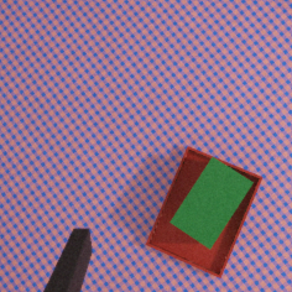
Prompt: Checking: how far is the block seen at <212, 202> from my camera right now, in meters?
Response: It's about 0.367 m away.

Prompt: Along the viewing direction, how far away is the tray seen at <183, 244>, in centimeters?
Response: Estimated at 41.6 cm.

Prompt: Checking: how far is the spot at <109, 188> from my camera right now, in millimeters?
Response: The spot at <109, 188> sits about 442 mm away.

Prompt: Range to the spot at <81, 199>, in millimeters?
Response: Roughly 445 mm from the viewpoint.

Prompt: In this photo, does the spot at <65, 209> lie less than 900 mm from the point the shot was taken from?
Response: Yes

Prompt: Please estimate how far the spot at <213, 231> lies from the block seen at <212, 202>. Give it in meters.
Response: ~0.028 m

